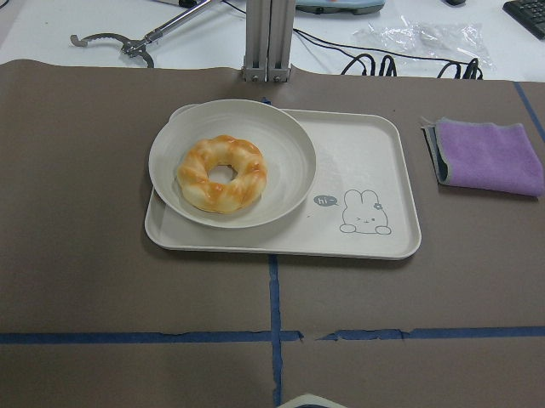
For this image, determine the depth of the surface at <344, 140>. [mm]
536

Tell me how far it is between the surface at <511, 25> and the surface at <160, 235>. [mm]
965

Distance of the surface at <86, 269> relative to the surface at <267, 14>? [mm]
373

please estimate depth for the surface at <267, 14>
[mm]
505

